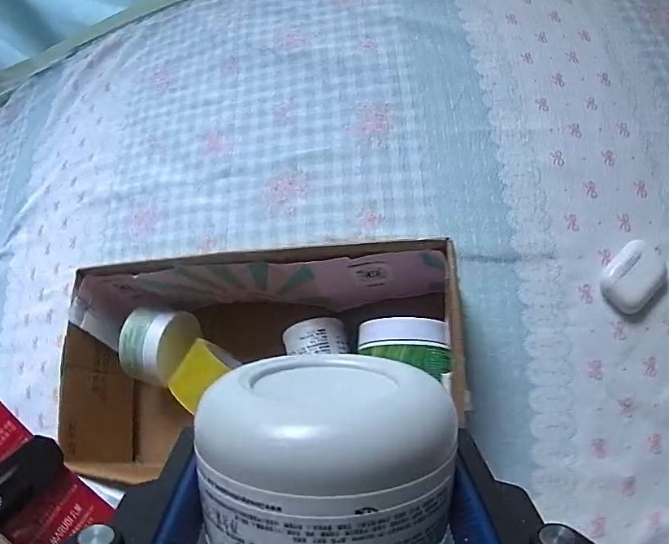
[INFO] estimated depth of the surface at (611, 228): 37.1cm
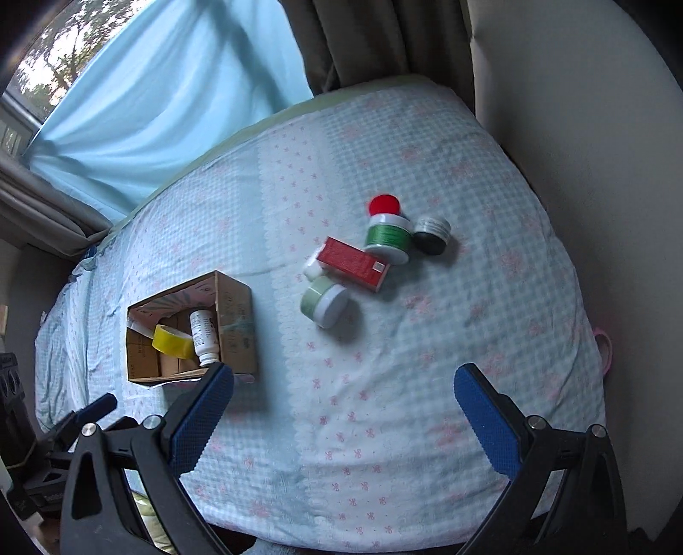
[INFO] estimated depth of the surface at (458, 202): 39.8cm
